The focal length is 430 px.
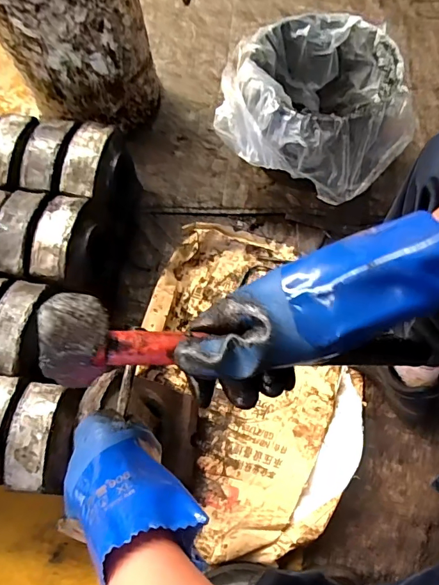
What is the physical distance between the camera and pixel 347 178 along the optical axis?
84.2 centimetres

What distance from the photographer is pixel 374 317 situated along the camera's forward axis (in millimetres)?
287

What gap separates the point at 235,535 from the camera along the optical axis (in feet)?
2.068

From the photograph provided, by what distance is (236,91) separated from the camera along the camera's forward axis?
2.755 ft

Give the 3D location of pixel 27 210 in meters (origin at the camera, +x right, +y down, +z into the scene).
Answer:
(-0.314, -0.124, 0.778)

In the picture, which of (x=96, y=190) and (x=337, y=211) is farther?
(x=337, y=211)

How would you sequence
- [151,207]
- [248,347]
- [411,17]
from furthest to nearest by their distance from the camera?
[411,17]
[151,207]
[248,347]

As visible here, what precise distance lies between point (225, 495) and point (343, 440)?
225 mm

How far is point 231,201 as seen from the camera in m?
0.954

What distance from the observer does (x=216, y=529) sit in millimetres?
640

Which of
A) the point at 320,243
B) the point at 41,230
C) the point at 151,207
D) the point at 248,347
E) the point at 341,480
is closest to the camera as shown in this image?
the point at 248,347

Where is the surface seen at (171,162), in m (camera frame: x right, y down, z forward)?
(-0.097, -0.268, 1.011)

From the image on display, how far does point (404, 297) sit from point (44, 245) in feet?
2.045

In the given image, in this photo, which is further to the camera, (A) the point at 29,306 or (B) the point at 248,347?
(A) the point at 29,306

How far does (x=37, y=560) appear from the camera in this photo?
67.8 cm

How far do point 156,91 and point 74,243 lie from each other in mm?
466

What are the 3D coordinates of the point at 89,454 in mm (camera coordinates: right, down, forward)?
(-112, 144, 365)

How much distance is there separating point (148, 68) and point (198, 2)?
1.077 feet

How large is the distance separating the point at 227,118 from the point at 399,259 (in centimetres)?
65.5

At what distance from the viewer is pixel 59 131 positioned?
84.4cm

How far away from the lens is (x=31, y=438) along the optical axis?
593mm

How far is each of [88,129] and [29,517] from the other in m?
0.686

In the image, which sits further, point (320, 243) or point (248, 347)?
point (320, 243)
